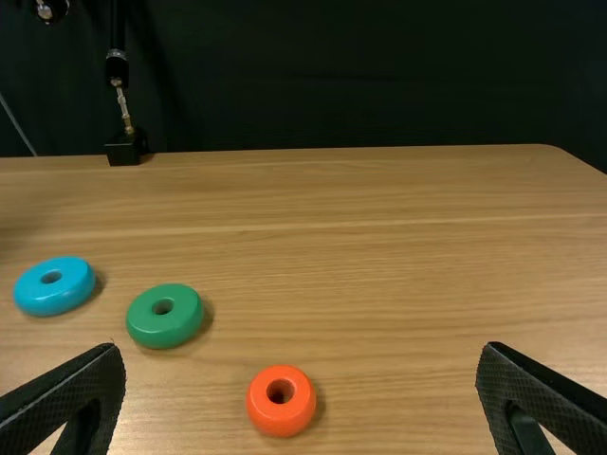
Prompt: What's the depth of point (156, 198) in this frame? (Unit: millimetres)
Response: Around 474 mm

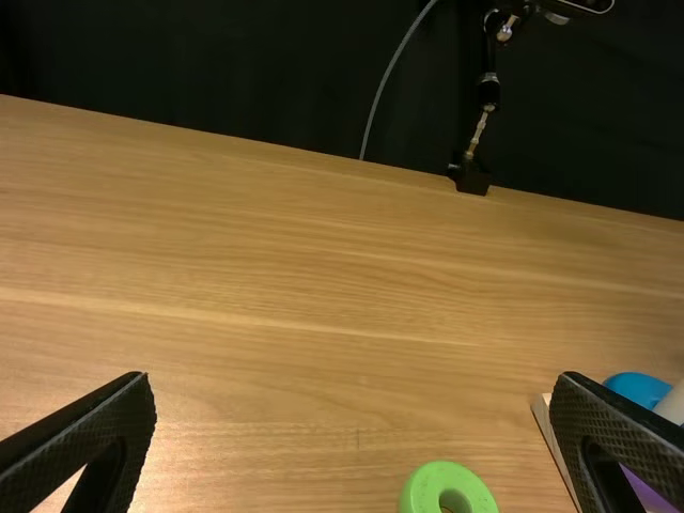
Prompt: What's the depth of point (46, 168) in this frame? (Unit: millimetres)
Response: Around 410 mm

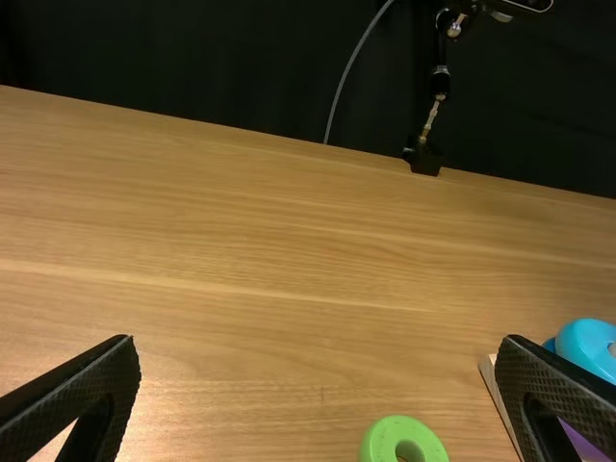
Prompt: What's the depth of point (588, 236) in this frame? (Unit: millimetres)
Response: Around 553 mm

